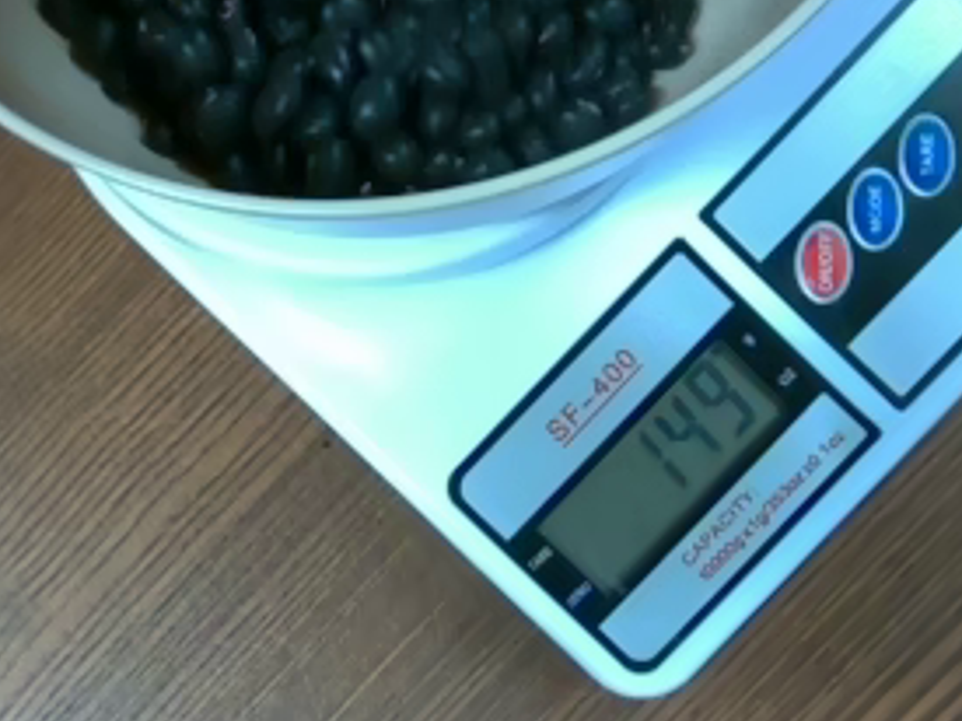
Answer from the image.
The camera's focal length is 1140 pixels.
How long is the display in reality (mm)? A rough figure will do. 51 mm
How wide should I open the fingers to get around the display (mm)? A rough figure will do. 21 mm
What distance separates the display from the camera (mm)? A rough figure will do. 223 mm
